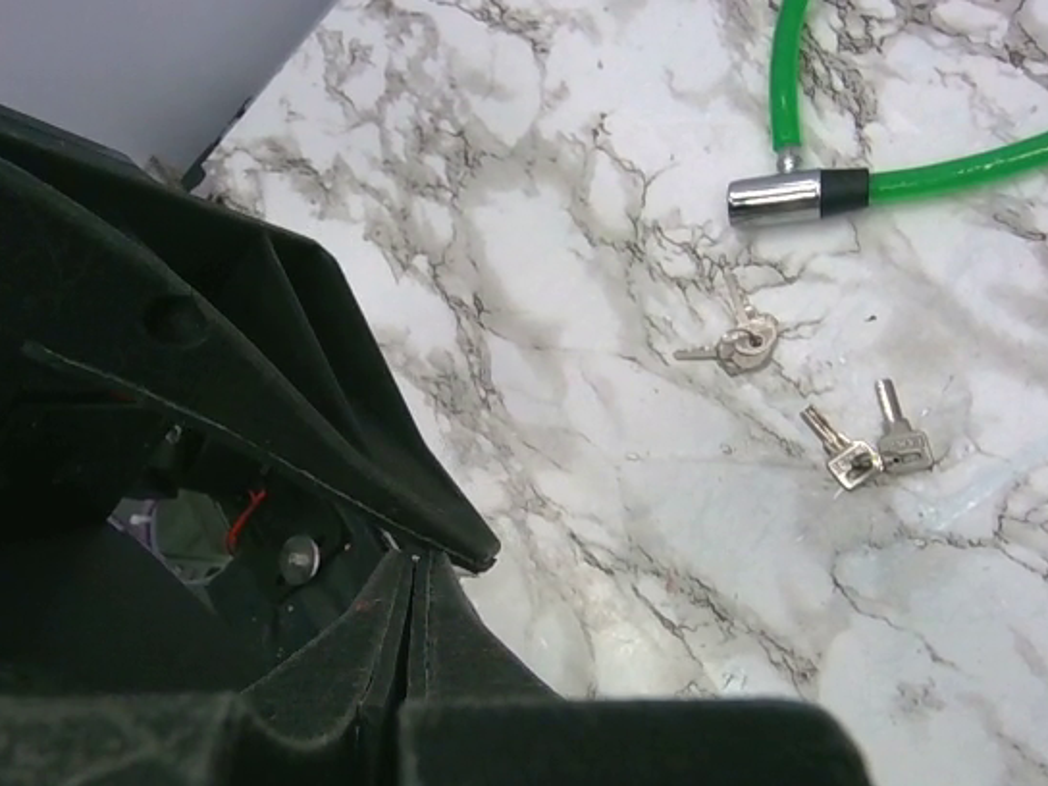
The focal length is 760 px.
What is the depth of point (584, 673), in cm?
36.4
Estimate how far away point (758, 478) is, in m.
0.340
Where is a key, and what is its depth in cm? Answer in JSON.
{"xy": [904, 447], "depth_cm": 30.9}
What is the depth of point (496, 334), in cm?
42.4
